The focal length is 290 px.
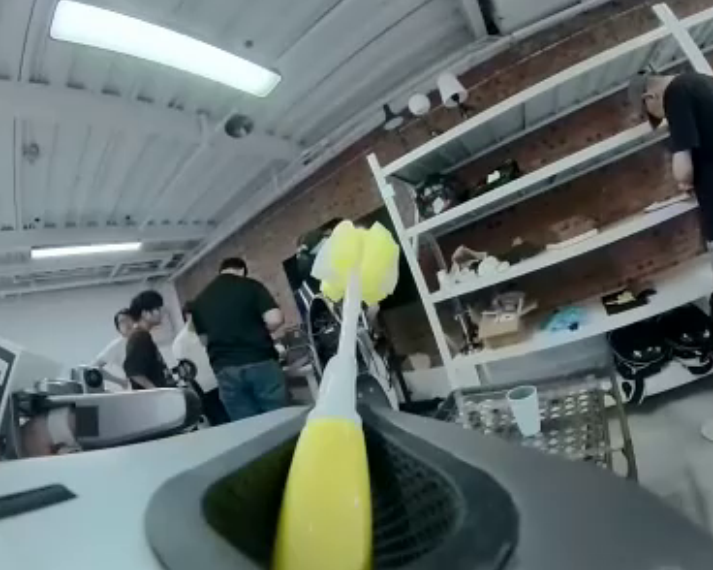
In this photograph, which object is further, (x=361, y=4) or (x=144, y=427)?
(x=361, y=4)

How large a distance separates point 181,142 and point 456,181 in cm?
212.3

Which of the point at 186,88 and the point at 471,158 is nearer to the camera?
the point at 186,88

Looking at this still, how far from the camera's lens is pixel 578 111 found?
149.1cm

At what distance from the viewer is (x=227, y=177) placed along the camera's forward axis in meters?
2.83

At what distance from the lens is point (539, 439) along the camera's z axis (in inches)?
26.45

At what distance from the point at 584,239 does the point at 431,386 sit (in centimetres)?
167.2

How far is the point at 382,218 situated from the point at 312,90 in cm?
122.3

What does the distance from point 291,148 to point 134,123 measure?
1.48m

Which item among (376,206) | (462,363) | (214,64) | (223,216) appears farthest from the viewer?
(223,216)

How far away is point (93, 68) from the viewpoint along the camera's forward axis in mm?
1017

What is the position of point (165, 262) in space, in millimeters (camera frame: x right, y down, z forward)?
(-2990, -306, 4072)

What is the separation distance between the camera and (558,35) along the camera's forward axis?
1400mm

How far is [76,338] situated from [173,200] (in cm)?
252.8

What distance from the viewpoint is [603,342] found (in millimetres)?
1664

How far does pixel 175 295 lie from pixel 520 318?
4.85 metres

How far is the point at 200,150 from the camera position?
73.87 inches

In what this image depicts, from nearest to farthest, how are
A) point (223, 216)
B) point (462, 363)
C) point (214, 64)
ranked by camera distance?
point (214, 64), point (462, 363), point (223, 216)

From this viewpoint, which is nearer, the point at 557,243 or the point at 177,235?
the point at 557,243

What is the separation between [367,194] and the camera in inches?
96.40

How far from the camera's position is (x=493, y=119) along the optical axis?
135.4 centimetres

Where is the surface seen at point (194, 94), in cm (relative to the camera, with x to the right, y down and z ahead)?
(-109.8, -128.5, 158.0)

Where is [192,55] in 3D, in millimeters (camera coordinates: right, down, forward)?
(-759, -1059, 1007)
